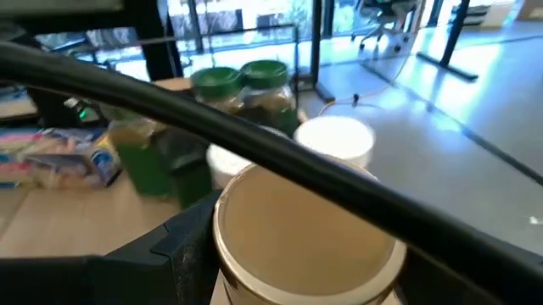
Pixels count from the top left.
Hey, is the tan-lidded jar at (306, 255) within 2 cm of your fingertips right now? -> no
Would the hand remain short of the lid at (265, 73) following a 10 cm forward move along its axis? -> yes
is the lid at (265, 73) on the gripper's right side -> no
Do the fingers need to come up or go down in the wrist cam's view to aim at the lid at (265, 73)? -> up
